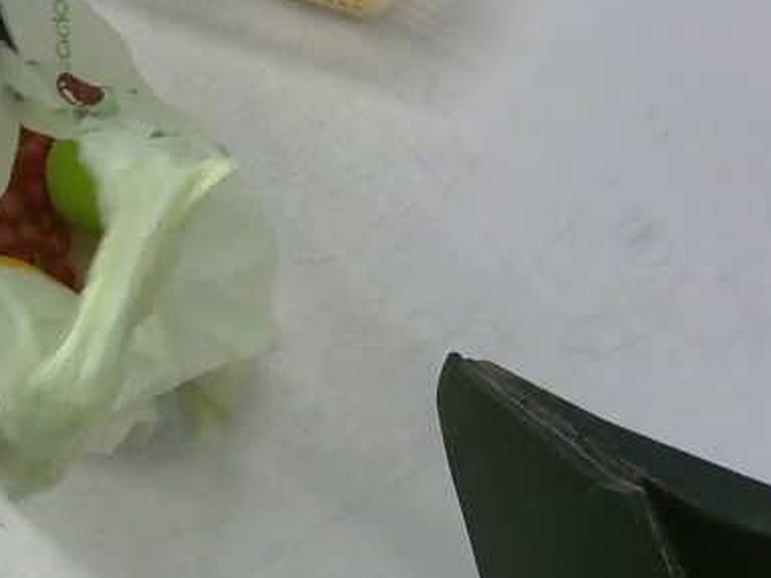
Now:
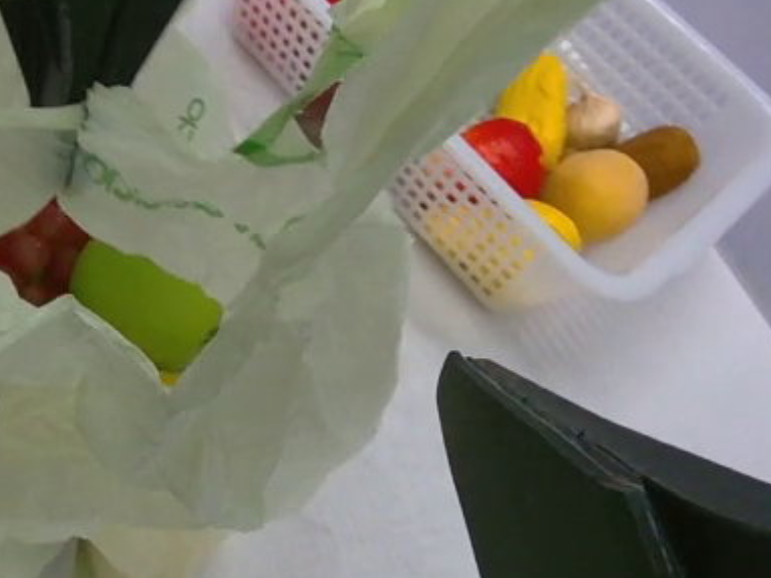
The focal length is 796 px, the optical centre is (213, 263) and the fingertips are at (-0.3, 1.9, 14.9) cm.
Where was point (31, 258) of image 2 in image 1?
[8, 208]
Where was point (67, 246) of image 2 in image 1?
[26, 184]
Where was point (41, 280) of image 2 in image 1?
[26, 215]
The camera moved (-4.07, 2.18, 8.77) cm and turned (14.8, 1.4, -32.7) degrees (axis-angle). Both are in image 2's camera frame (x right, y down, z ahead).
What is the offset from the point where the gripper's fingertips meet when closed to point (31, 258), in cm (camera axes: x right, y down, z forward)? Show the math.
Match in image 1: (8, 208)
Lens distortion: small
Without the rotation = (8, 208) rotated by (-14.8, -1.4, 32.7) degrees = (-6, 295)
Shift in x = -6 - 31 = -37 px
Pixels from centre = -6 - 213 = -219 px
Depth = (focal length · move right - pixels from centre · move ahead) / shift = (796 · (-4.07) - (-219) · 8.77) / (-37) = (-3239.72 - (-1920.63)) / (-37) = -1319.09 / (-37) = 35.7 cm
Right of the camera = (x - centre x) · depth / focal length = (31 - 213) · 35.7 / 796 = -8.2 cm
Down from the camera = (y - centre y) · depth / focal length = (258 - 263) · 35.7 / 796 = -0.2 cm
From the fingertips = (right, down, depth) - fingertips = (-8.2, -0.2, 35.7) - (-0.3, 1.9, 14.9) = (-7.9, -2.1, 20.8) cm
Between the fingers? no
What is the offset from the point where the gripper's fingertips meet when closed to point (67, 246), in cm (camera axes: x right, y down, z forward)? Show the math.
Match in image 1: (26, 184)
Lens distortion: small
Without the rotation = (26, 184) rotated by (-14.8, -1.4, 32.7) degrees = (23, 286)
Shift in x = 23 - 67 = -44 px
Pixels from centre = 23 - 213 = -190 px
Depth = (focal length · move right - pixels from centre · move ahead) / shift = (796 · (-4.07) - (-190) · 8.77) / (-44) = (-3239.72 - (-1666.3)) / (-44) = -1573.42 / (-44) = 35.8 cm
Right of the camera = (x - centre x) · depth / focal length = (67 - 213) · 35.8 / 796 = -6.6 cm
Down from the camera = (y - centre y) · depth / focal length = (246 - 263) · 35.8 / 796 = -0.8 cm
From the fingertips = (right, down, depth) - fingertips = (-6.6, -0.8, 35.8) - (-0.3, 1.9, 14.9) = (-6.3, -2.7, 20.9) cm
Between the fingers? no
